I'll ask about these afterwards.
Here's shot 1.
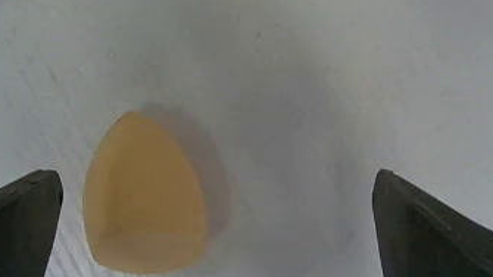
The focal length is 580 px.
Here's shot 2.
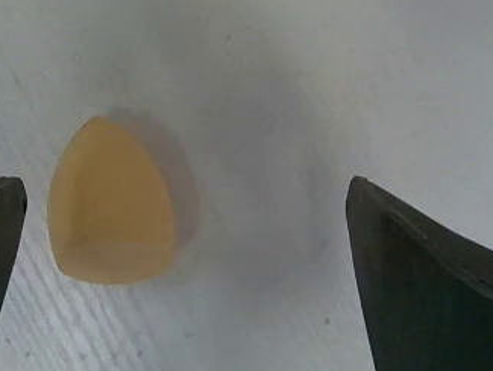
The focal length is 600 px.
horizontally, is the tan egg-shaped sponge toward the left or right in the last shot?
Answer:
left
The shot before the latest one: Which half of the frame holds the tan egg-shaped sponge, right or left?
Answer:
left
